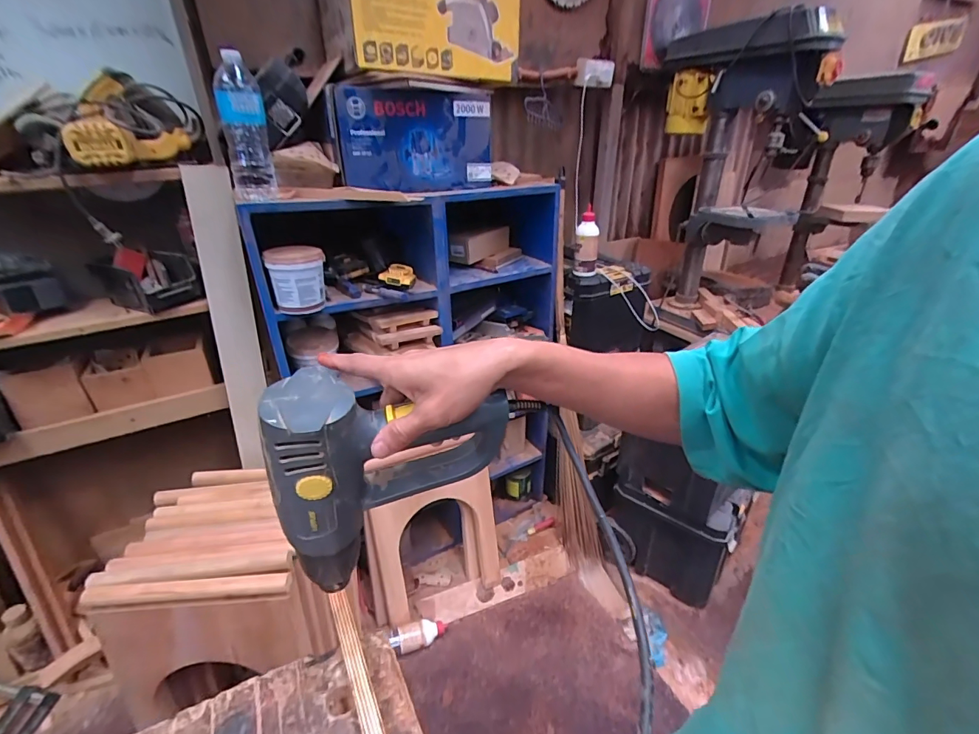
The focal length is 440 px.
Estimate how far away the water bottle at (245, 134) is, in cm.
88.8
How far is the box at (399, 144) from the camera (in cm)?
110.5
